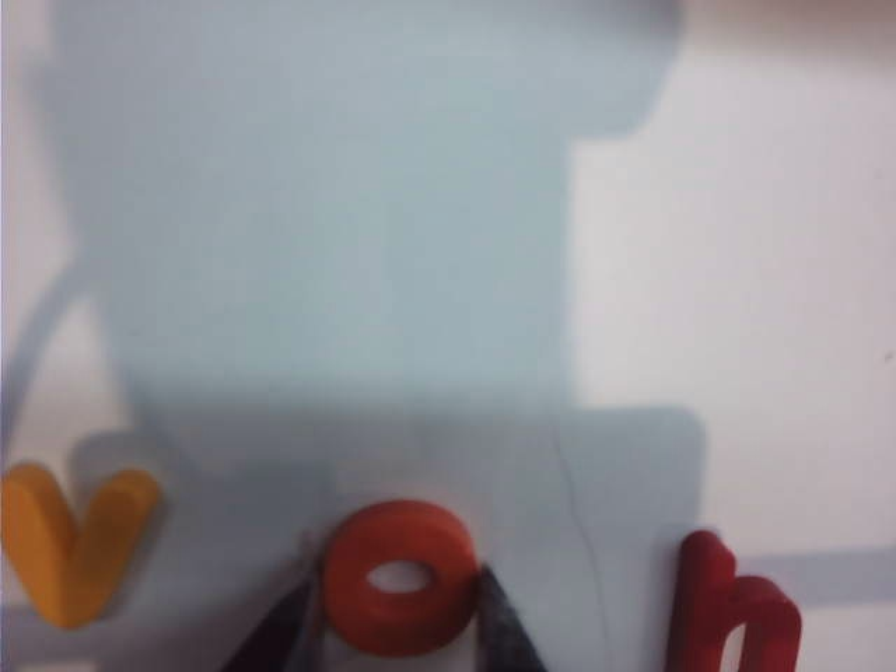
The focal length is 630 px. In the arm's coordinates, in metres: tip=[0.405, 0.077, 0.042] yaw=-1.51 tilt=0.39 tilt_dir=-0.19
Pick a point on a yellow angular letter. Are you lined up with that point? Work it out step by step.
Yellow angular letter: at (70, 539)
Spot straight below the gripper: (396, 573)
Error right in the picture ≈ -0.048 m
Error up in the picture ≈ 0.007 m
Picture right, in the arm's axes = (cos(yaw), sin(yaw)) = (cos(-1.51), sin(-1.51)) = (0.061, -0.998)
Picture up, in the arm's axes = (-sin(yaw), cos(yaw)) = (0.998, 0.061)
Move = error right × picture right + error up × picture up = -0.048 × (0.061, -0.998) + 0.007 × (0.998, 0.061) = (0.004, 0.048) m
Goal = tip + move = (0.405, 0.077) + (0.004, 0.048) = (0.409, 0.125) m
Distance to move = √(0.004² + 0.048²) = 0.048 m
Lined up (within 0.02 m)? 0.048 ≥ 0.02, so no
